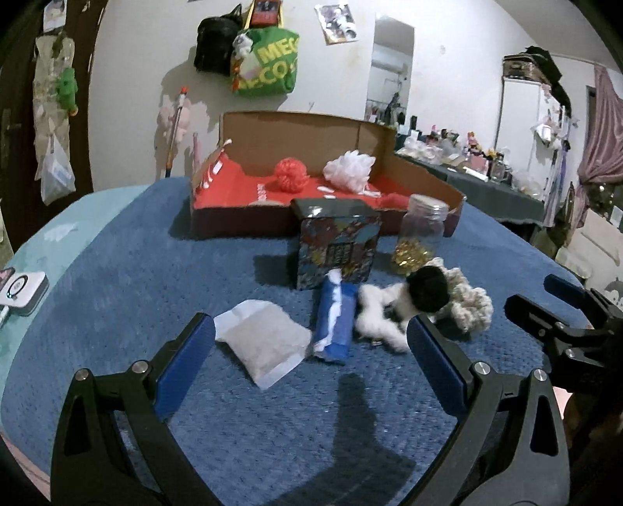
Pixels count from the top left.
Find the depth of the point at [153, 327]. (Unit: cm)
13.7 cm
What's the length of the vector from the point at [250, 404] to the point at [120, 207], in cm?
40.0 cm
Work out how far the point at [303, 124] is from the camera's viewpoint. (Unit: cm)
43.5 cm
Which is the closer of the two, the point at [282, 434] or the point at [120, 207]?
the point at [282, 434]
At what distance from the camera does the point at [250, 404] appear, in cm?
10.6 cm
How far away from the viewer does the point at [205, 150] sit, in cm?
116.5 cm
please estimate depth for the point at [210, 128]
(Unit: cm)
110.9 cm
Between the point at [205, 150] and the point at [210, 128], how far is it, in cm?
12.6 cm
